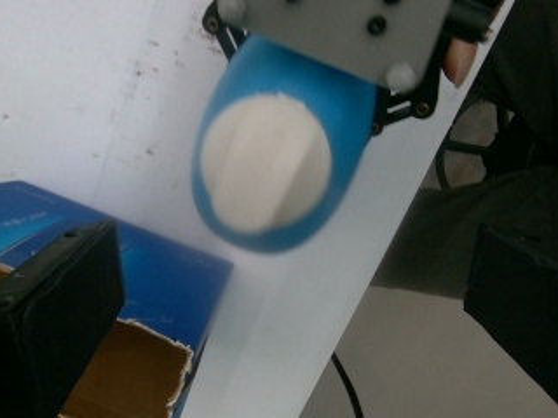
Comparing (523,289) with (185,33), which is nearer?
(523,289)

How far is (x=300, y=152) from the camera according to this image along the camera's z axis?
0.318 feet

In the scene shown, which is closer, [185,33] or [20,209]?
[20,209]

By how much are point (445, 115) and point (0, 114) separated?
1.449 ft

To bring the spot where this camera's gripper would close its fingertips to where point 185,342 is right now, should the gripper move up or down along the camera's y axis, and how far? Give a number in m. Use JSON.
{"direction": "down", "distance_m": 0.078}

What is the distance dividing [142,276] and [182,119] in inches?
6.32

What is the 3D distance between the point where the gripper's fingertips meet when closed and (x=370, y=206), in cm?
28.1

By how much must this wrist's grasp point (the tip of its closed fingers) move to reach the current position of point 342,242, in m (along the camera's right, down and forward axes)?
(0.062, 0.027, 0.275)

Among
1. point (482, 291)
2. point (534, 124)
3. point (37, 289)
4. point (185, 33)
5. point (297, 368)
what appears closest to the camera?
point (37, 289)

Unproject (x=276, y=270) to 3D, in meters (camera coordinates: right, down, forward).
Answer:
(-0.003, 0.065, 0.397)

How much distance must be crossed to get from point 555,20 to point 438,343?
0.917 m

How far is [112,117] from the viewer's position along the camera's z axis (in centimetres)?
36.9

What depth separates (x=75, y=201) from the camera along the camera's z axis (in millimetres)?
386

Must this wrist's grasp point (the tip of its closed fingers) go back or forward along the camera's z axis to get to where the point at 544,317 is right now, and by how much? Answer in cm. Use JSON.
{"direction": "back", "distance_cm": 3.9}

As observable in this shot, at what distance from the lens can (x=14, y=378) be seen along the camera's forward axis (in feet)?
0.196

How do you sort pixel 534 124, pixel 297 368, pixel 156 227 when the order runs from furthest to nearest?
pixel 534 124
pixel 297 368
pixel 156 227

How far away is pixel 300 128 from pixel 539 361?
71 mm

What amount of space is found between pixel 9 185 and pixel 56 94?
10.2 centimetres

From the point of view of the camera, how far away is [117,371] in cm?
31.4

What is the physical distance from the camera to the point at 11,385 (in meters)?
0.060

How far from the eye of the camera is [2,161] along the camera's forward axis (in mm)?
380

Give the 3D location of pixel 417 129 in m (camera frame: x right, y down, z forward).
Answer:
(0.130, -0.075, 0.366)

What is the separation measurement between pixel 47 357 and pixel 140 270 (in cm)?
24.7

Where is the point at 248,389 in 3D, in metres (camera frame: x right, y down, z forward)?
(-0.035, 0.205, 0.426)

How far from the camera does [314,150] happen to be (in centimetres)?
9.8

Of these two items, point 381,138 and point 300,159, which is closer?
point 300,159

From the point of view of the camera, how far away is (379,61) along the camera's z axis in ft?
0.318
